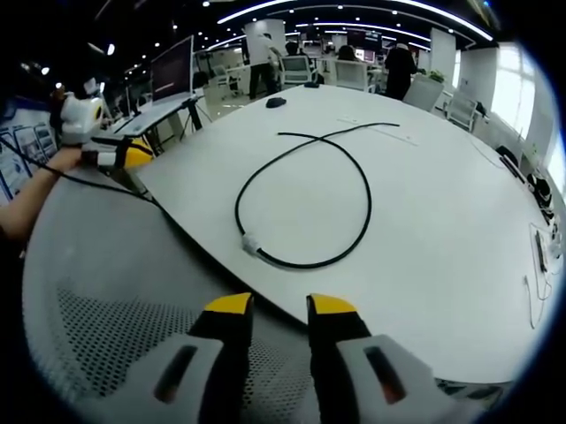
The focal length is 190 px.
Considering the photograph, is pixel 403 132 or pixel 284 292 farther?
pixel 403 132

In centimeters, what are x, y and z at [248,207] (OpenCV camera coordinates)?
(-6.3, -1.3, 32.7)

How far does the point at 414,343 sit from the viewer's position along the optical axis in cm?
15.0

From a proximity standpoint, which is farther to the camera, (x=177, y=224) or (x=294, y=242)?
(x=177, y=224)

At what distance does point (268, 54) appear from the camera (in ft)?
8.19

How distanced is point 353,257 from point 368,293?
5.7cm

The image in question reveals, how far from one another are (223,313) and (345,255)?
0.20 meters

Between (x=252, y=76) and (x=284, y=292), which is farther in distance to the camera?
(x=252, y=76)

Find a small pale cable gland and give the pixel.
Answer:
(250,241)

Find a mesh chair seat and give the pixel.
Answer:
[116, 335]

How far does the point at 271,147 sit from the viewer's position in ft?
1.49

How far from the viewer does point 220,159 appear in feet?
1.46

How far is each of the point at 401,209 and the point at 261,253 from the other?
254 millimetres

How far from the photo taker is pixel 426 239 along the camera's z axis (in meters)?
0.24

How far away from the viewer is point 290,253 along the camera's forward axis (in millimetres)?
260

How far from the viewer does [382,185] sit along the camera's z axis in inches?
13.12

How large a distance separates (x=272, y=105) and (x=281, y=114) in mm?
110

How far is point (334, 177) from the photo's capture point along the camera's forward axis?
0.36 metres

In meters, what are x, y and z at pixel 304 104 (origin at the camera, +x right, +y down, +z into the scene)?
(0.089, -0.463, 0.686)
